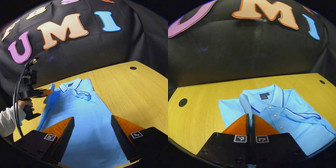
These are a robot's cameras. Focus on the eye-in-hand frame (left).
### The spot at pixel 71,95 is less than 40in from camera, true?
Yep.

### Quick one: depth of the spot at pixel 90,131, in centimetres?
About 20.8cm.

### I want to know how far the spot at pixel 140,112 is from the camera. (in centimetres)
19.8cm or so.

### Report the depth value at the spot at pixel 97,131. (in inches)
I'd say 8.0in.

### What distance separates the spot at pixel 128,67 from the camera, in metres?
0.483m from the camera.

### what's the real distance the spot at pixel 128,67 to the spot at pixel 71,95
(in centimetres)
About 46.7cm apart.

